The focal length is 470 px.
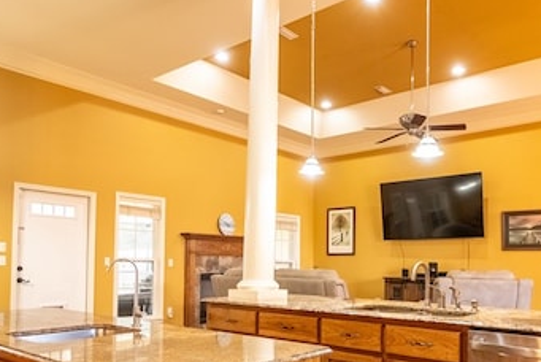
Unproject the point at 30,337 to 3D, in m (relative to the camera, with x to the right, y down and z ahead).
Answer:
(-0.93, 0.62, 1.85)

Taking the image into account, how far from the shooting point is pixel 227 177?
7.47 metres

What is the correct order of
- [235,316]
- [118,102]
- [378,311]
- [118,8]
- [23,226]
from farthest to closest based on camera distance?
[118,102] → [23,226] → [118,8] → [235,316] → [378,311]

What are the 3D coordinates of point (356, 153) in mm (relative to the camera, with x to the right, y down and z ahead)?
(1569, -473, 8418)

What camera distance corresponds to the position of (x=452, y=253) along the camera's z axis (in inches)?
273

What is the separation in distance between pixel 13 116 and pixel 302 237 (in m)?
4.90

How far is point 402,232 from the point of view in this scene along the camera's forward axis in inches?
293

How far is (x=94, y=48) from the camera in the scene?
17.4 ft

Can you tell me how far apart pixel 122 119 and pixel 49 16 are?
5.99ft

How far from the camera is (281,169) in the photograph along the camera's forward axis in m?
8.27

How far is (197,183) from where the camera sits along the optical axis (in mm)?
7066

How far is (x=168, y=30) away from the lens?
4.86 metres

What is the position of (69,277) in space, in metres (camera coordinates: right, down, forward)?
(-2.36, 1.16, 5.65)

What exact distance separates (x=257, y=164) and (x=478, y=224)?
450 centimetres

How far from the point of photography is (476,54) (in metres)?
5.80

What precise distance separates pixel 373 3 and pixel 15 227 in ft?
14.6

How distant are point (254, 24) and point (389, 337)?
2.48m

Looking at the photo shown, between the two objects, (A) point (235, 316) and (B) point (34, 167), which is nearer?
(A) point (235, 316)

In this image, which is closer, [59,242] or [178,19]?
[178,19]

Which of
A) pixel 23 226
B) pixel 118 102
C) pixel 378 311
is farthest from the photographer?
pixel 118 102

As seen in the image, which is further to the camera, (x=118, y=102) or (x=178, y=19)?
(x=118, y=102)

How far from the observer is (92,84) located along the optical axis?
19.9 feet

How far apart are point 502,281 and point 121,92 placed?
16.9 feet
